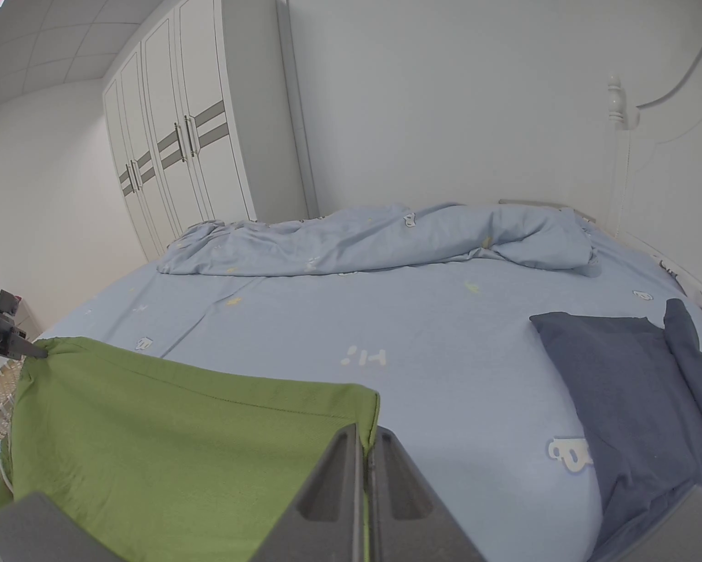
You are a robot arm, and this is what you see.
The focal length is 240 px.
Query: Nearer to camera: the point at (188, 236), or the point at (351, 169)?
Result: The point at (188, 236).
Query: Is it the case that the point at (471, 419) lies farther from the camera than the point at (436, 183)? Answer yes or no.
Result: No.
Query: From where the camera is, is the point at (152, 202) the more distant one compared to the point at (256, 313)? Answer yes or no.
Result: Yes.
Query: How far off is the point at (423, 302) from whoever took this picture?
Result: 13.3 inches.
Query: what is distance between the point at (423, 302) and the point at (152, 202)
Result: 78.7 inches.
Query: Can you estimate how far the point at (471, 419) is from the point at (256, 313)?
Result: 13.3 inches.
